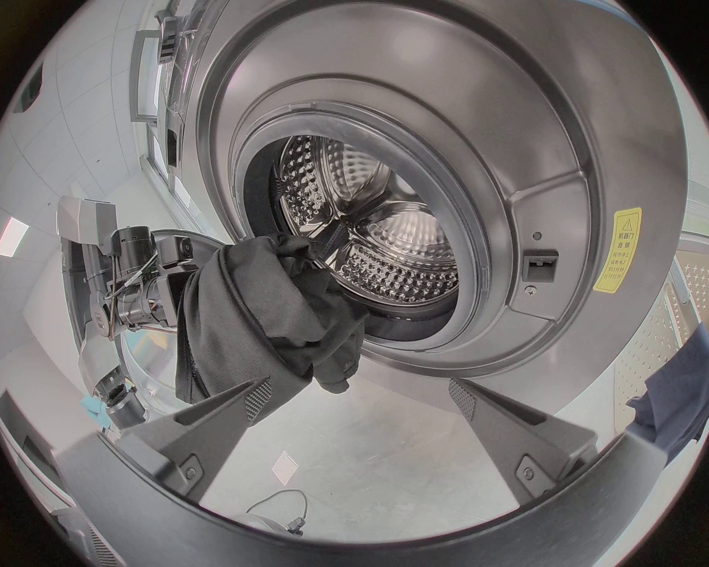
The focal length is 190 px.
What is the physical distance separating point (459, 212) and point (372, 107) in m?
0.075

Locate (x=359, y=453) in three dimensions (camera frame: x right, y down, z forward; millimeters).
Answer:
(11, 459, 406)

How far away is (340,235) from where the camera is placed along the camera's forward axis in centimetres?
52.4

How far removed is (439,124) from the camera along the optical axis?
7.3 centimetres

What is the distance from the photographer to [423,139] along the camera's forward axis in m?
0.081

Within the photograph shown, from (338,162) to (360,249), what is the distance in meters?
0.247

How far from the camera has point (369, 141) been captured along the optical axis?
92mm

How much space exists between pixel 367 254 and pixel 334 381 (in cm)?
37.0

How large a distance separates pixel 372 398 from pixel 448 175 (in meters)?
0.595

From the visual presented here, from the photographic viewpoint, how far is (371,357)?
360mm

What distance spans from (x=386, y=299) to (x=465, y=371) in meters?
0.187

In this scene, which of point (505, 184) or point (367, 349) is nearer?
point (505, 184)

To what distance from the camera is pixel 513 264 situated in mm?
99

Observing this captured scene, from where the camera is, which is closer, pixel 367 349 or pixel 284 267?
pixel 284 267

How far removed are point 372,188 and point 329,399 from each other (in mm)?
648

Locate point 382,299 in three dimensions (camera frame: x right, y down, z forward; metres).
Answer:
(0.051, 0.031, 0.359)

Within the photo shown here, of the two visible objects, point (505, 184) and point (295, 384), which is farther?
point (295, 384)

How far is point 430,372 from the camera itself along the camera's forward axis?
0.897 ft

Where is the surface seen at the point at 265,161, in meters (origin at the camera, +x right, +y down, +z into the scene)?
(-0.097, -0.131, 0.174)

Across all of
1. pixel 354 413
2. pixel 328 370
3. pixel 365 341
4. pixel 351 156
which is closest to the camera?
pixel 328 370

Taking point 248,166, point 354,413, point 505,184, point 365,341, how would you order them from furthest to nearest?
point 354,413, point 365,341, point 248,166, point 505,184

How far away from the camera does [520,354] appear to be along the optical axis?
13.9 cm

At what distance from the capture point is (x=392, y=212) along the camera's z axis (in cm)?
45.5
